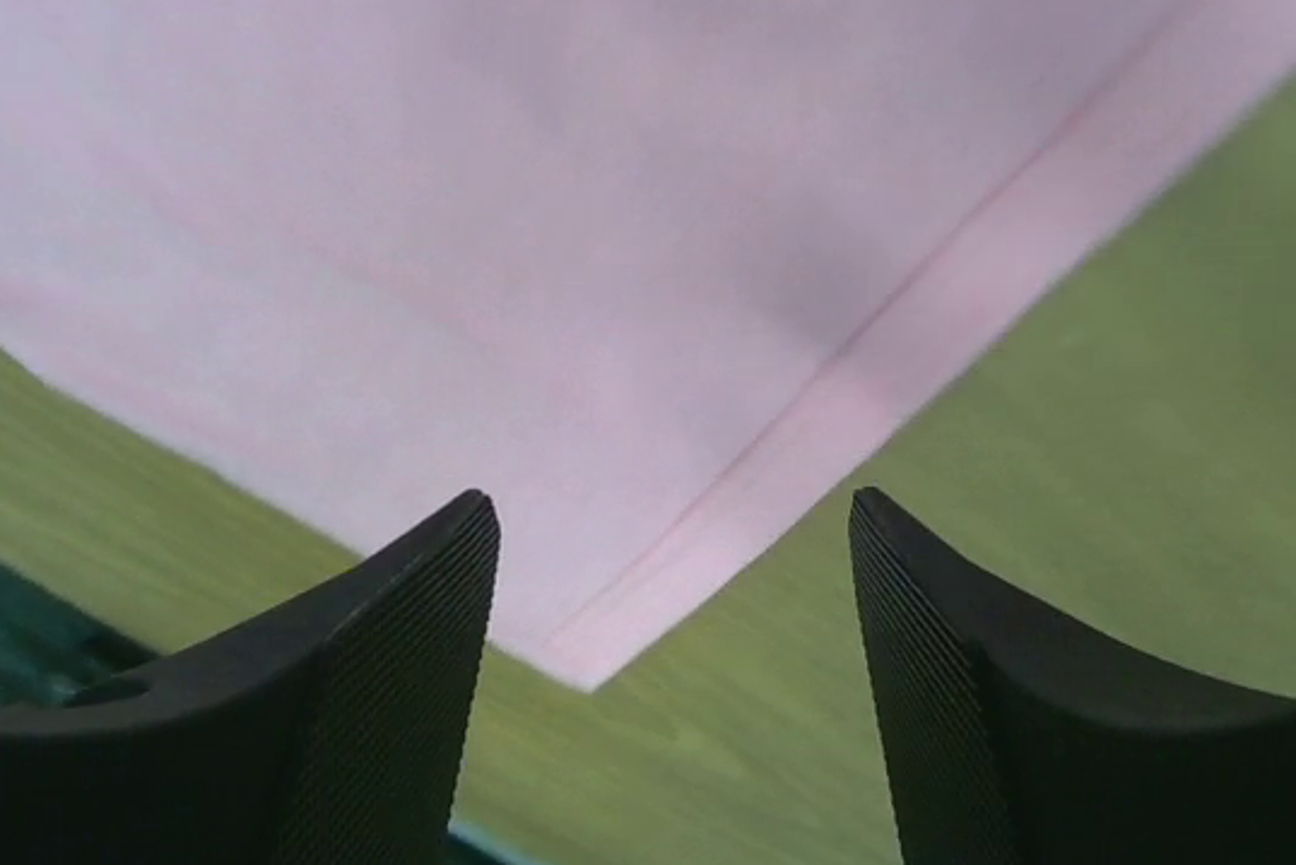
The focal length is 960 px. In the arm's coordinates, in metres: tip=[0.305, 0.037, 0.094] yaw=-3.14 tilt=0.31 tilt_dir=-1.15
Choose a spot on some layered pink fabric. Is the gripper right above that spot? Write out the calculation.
Layered pink fabric: at (572, 157)
Going straight down, the gripper lands at: (721, 294)
Gap right in the picture: about -0.031 m
Gap up in the picture: about 0.030 m
Picture right, in the arm's axes = (cos(yaw), sin(yaw)) = (cos(-3.14), sin(-3.14)) = (-1.000, -0.002)
Picture up, in the arm's axes = (-sin(yaw), cos(yaw)) = (0.002, -1.000)
Move = gap right * picture right + gap up * picture up = -0.031 * (-1.000, -0.002) + 0.030 * (0.002, -1.000) = (0.031, -0.030) m
Goal = tip + move = (0.305, 0.037) + (0.031, -0.030) = (0.336, 0.007) m
Length of the move = sqrt(0.031^2 + (-0.030)^2) = 0.043 m
Lined up (within 0.02 m)? 0.043 >= 0.02, so no
